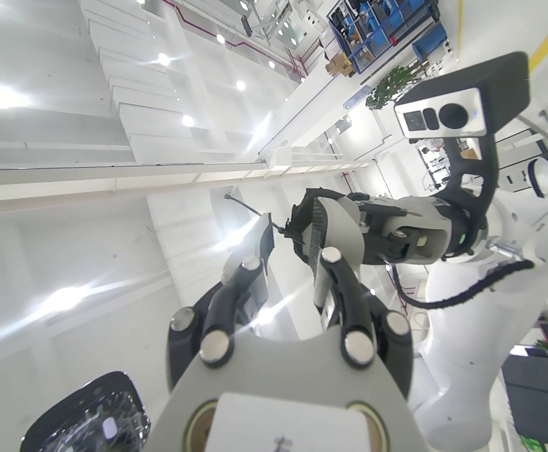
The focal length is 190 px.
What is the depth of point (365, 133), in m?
6.644
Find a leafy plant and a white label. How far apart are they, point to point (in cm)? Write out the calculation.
Leafy plant: at (398, 77), depth ≈ 457.1 cm
White label: at (246, 423), depth ≈ 4.5 cm
Gap in the image plane ≈ 417.5 cm
Depth gap = 457.1 − 4.5 = 452.6 cm
Total distance = √(gap in the image plane² + depth gap²) = √(417.5² + 452.6²) = 615.8 cm
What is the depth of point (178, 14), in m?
4.576
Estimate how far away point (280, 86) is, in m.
6.195
